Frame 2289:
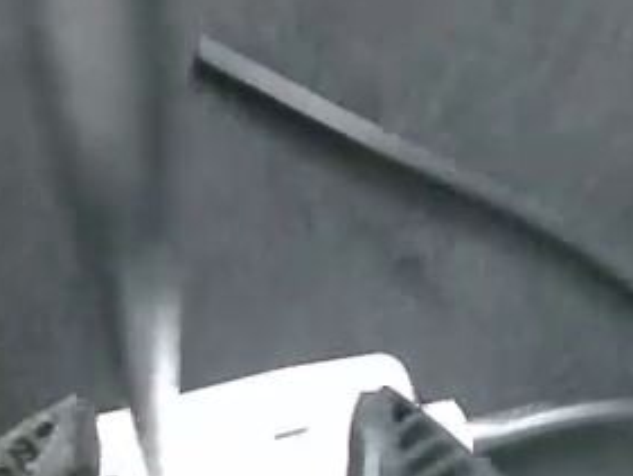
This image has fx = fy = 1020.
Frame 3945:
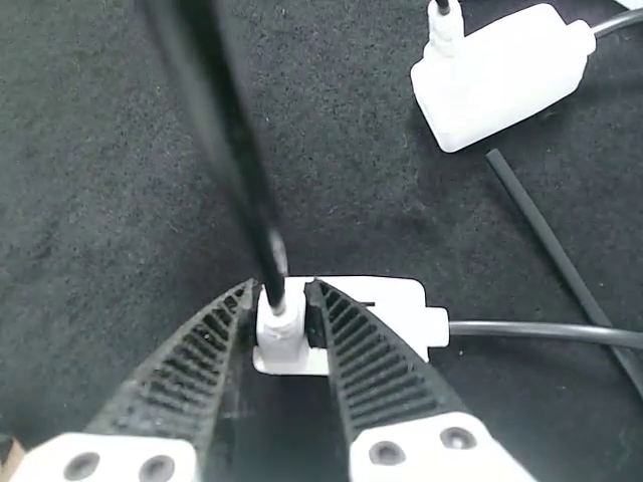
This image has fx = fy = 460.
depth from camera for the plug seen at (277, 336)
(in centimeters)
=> 11.8
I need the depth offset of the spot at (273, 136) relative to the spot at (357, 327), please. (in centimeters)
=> 6.4
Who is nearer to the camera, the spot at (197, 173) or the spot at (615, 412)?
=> spot at (615, 412)
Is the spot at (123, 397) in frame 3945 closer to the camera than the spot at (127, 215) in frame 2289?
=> Yes
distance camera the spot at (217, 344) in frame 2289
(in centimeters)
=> 16.2
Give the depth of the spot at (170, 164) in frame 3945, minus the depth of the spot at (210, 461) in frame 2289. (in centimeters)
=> 3.2
